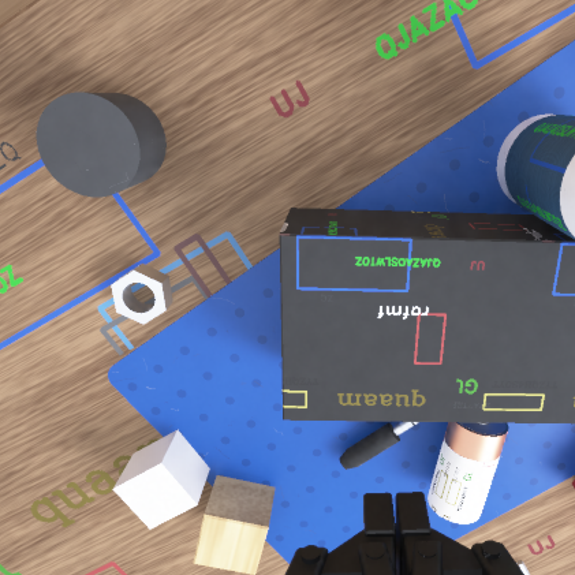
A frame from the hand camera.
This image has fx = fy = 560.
To bring the jaws onto the cylinder vertically in the wrist view, the gripper should travel 94 millimetres up.
Distance from the claw tips to the battery is estimated at 162 millimetres.
Between the nut and the box at x=484, y=323, the closer to the fingers is the box.
The lateral move that lines the hand up with the block at x=235, y=525 is 77 millimetres left.
In camera coordinates, the plug has a depth of 325 millimetres.
